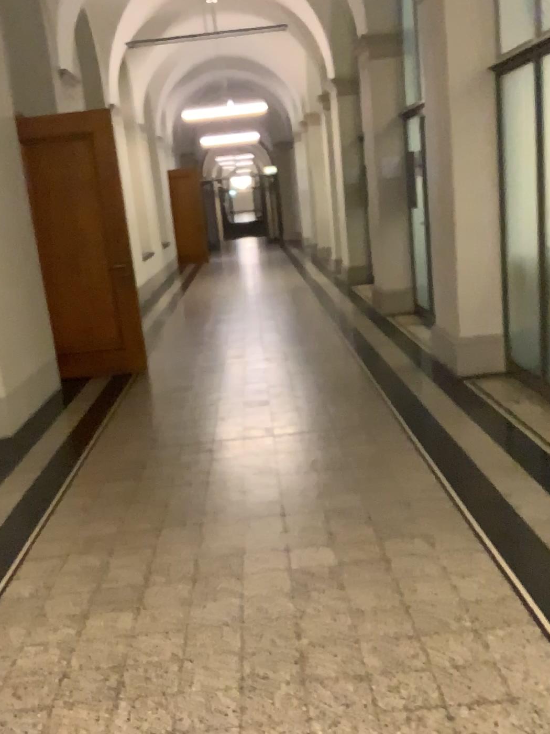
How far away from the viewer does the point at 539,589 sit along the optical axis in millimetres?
3058

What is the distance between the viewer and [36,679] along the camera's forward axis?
109 inches

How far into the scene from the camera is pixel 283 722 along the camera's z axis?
2.42 metres

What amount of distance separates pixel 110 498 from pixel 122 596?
118 cm

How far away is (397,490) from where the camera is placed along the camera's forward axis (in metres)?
4.23

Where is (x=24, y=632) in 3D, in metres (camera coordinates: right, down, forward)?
(-0.94, 0.99, 3.11)

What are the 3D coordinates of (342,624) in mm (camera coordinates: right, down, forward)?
(240, 910, 2951)

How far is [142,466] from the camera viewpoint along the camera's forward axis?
491 cm

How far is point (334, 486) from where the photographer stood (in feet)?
14.3

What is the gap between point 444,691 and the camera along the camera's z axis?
250 centimetres

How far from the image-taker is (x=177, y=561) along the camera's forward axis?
3610 millimetres

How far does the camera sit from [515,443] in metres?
4.70

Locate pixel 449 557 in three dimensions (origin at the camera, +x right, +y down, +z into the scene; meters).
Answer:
(0.71, 0.78, 3.42)
